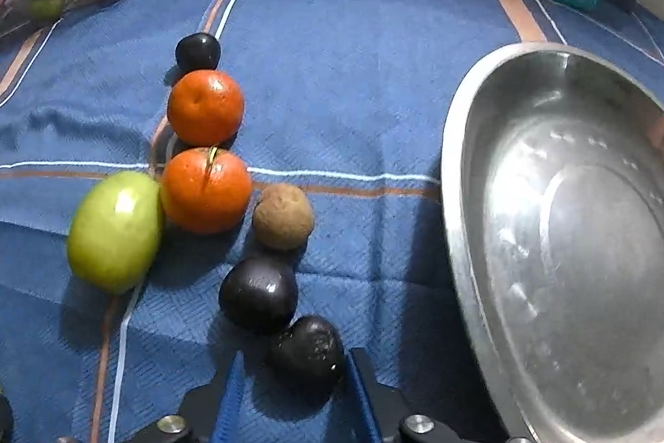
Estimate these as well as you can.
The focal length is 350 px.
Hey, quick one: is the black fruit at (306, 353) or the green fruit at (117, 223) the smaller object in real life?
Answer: black fruit
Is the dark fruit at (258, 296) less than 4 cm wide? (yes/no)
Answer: yes
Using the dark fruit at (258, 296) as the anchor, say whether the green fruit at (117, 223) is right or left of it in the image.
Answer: left
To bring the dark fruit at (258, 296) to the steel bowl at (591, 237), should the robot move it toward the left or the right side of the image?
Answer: right
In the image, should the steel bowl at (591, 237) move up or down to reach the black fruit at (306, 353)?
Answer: down
